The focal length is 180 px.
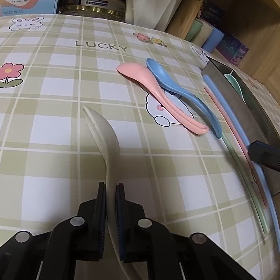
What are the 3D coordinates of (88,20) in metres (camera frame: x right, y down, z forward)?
(-0.109, -0.280, 0.333)

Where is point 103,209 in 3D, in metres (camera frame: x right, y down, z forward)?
(-0.019, 0.038, 0.089)

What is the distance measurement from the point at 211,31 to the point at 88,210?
0.649 meters

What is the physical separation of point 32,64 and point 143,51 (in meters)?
0.202

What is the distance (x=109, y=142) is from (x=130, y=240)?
93 mm

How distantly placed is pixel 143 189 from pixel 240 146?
18.4 cm

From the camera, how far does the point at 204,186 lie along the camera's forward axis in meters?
0.169

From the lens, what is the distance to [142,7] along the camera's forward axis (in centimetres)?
37.6

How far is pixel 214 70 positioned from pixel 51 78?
0.280 metres

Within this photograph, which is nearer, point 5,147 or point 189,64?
point 5,147

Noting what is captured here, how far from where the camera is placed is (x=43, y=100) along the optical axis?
0.155 m

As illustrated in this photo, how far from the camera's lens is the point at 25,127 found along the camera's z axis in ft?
0.429

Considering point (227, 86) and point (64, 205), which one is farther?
point (227, 86)

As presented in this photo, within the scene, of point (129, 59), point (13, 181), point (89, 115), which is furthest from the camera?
point (129, 59)

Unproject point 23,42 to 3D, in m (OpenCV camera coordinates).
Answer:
(-0.177, -0.158, 0.205)

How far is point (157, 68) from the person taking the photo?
23.9 centimetres

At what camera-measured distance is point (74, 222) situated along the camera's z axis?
0.242 ft

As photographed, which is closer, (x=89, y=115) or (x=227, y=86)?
(x=89, y=115)

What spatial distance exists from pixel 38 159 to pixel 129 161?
0.249 ft

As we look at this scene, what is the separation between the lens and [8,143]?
0.380ft

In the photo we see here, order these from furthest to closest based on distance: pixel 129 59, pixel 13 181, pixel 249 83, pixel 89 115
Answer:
pixel 249 83 > pixel 129 59 > pixel 89 115 > pixel 13 181

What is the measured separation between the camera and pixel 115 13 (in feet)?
1.684

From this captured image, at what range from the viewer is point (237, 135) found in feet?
0.823
